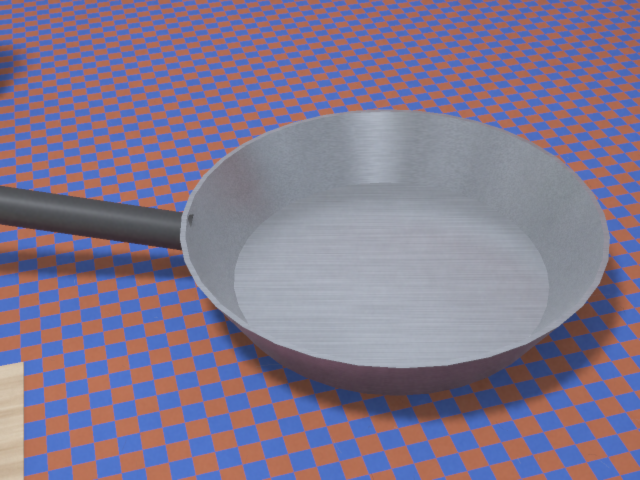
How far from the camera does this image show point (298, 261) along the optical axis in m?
0.553

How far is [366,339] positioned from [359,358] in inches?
0.59

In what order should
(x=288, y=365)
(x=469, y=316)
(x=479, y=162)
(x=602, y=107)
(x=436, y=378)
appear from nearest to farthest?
1. (x=436, y=378)
2. (x=288, y=365)
3. (x=469, y=316)
4. (x=479, y=162)
5. (x=602, y=107)

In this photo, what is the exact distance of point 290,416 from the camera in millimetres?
462

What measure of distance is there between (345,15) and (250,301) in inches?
15.84

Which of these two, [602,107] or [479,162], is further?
[602,107]

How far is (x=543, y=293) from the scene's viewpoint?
526 mm

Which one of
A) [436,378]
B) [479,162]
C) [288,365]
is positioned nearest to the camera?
[436,378]

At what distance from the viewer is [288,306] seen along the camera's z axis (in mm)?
521

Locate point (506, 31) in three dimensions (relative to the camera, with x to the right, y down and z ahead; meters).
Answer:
(0.165, -0.184, 0.808)

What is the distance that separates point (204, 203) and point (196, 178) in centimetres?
9.3

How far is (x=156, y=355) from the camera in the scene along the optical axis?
1.635 ft

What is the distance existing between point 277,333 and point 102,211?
0.121 m

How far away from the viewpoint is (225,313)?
45.7 centimetres

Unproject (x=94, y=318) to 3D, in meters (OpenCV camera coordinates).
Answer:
(-0.129, 0.045, 0.523)

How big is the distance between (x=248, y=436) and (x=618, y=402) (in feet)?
0.618

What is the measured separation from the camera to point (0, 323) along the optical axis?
1.709ft

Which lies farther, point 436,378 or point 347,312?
point 347,312

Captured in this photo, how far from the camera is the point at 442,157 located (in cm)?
60.8

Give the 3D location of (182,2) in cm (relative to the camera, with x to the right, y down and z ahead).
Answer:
(-13.1, -22.6, 87.1)

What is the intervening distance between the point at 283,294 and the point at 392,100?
245 mm

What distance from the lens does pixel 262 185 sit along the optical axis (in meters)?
0.588
